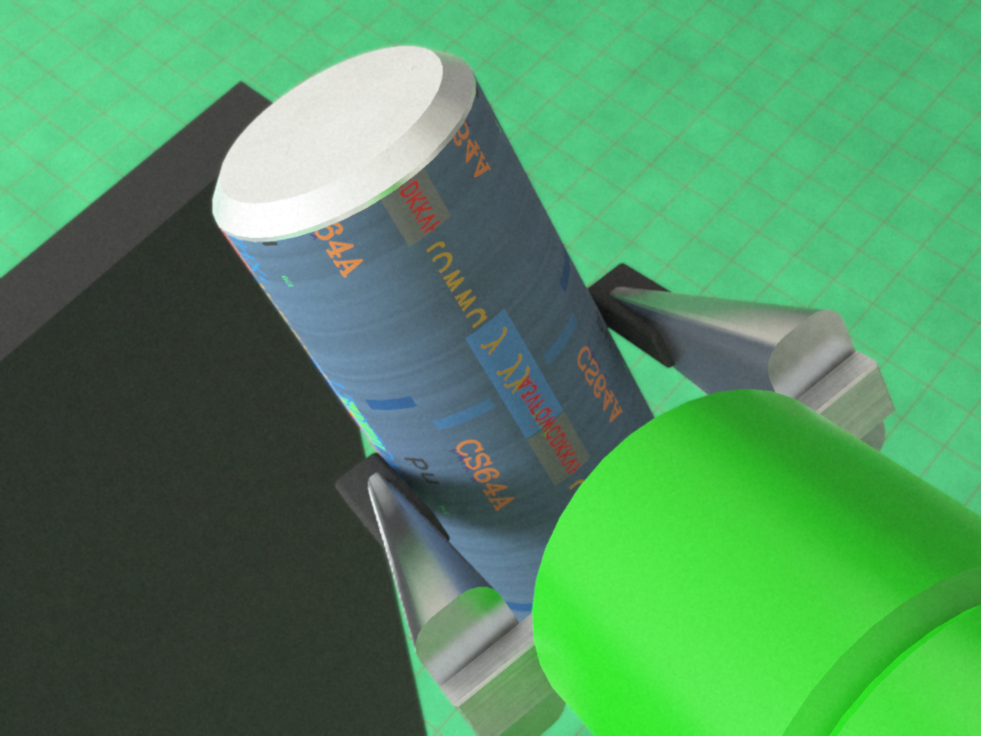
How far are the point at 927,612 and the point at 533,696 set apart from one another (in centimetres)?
7.9

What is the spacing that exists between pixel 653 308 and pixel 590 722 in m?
0.089

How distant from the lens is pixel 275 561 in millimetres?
571

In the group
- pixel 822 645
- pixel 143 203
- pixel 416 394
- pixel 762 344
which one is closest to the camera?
pixel 822 645

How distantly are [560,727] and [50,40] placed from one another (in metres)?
0.962

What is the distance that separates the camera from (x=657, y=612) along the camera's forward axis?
0.193m

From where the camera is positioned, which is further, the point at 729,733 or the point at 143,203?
the point at 143,203

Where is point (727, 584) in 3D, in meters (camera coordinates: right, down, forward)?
(0.031, 0.028, 0.187)

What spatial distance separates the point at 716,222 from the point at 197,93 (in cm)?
58.0

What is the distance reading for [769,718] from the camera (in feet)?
0.568

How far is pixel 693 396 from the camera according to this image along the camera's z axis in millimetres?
1360

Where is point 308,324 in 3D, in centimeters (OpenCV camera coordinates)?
(-3.2, -0.8, 25.6)

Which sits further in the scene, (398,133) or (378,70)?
(378,70)

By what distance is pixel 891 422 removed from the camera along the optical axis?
52.78 inches

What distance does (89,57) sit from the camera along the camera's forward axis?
1601mm

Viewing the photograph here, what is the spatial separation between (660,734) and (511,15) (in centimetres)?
149.4

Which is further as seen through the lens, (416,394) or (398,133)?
(416,394)

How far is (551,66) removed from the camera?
5.171 feet

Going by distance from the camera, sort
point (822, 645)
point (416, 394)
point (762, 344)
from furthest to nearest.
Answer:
point (416, 394) → point (762, 344) → point (822, 645)

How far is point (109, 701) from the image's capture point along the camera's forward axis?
525 mm

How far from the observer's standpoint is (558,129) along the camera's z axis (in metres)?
1.530

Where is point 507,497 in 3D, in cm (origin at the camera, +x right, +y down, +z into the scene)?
(0.3, 2.5, 27.6)

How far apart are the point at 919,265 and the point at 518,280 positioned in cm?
124.9
